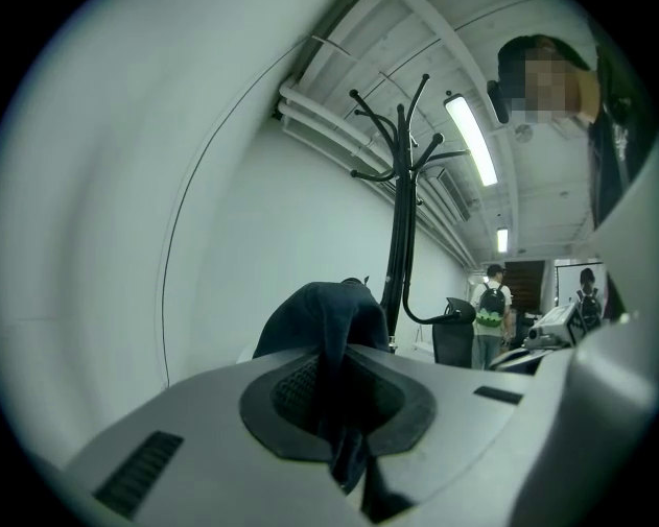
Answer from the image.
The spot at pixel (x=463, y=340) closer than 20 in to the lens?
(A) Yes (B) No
B
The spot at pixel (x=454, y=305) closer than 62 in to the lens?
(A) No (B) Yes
B
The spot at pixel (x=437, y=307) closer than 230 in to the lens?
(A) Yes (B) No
A
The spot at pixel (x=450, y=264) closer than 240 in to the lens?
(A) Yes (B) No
A
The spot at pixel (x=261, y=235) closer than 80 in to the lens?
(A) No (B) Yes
B
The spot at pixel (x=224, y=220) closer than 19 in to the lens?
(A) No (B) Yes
A
